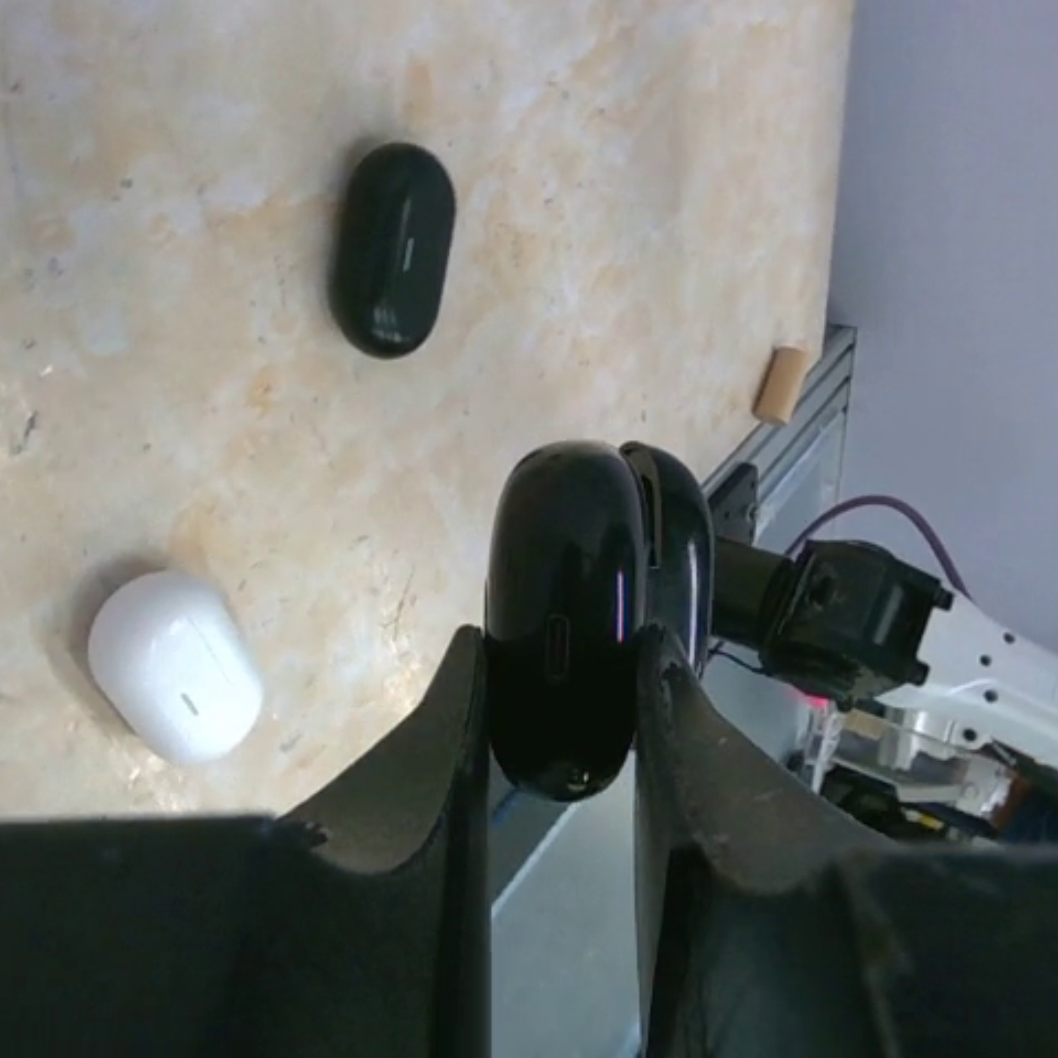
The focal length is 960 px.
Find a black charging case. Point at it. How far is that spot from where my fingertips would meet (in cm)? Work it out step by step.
Where the fingertips would meet: pixel (573, 653), depth ~ 14.9 cm
Black charging case: pixel (397, 197), depth ~ 29.0 cm
Ahead = object depth - fingertip depth = 29.0 - 14.9 = 14.1 cm
Right of the fingertips ~ -5.4 cm
Down from the fingertips ~ -12.1 cm
Total distance = sqrt(ahead**2 + right**2 + down**2) = sqrt(14.1**2 + (-5.4)**2 + (-12.1)**2) = 19.3 cm
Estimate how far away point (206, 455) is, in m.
0.281
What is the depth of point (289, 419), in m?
0.306
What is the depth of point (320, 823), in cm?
7.7
